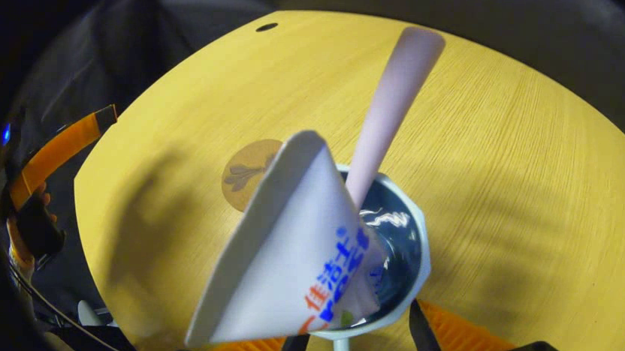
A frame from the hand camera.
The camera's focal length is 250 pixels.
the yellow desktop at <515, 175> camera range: 16 centimetres
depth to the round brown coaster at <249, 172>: 24 centimetres
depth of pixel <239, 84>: 33 centimetres
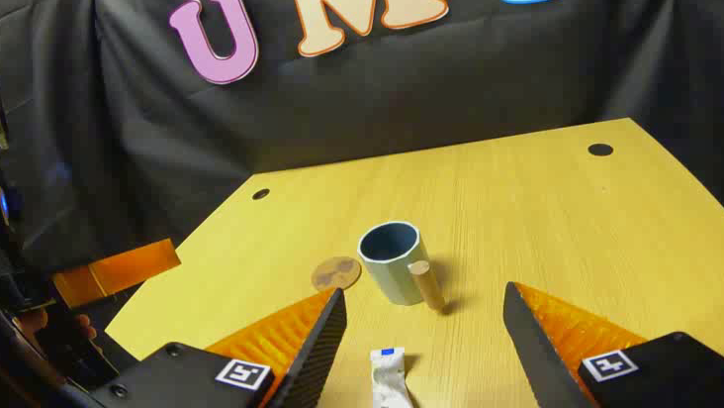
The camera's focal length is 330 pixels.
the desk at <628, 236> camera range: 31 centimetres
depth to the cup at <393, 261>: 33 centimetres
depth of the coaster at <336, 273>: 48 centimetres
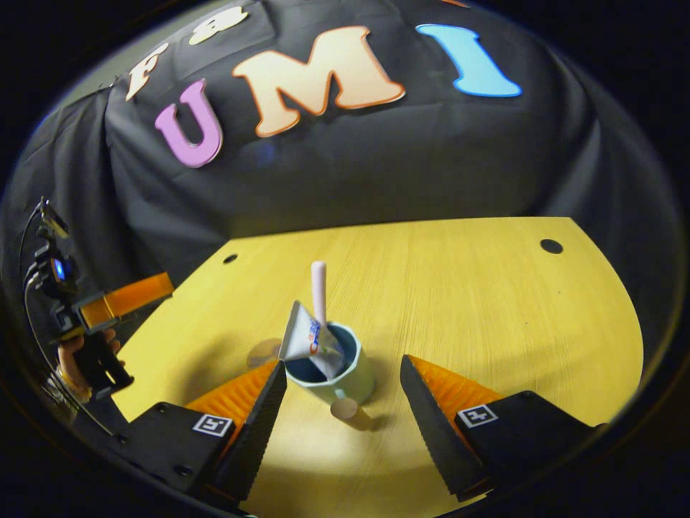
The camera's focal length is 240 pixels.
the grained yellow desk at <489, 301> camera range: 27 centimetres
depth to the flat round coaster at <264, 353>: 30 centimetres
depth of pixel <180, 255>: 72 centimetres
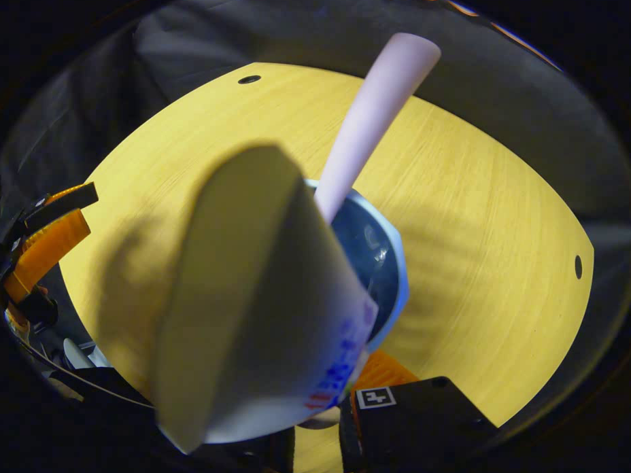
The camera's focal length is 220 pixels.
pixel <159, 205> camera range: 24 centimetres
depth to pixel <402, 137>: 26 centimetres
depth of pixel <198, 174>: 25 centimetres
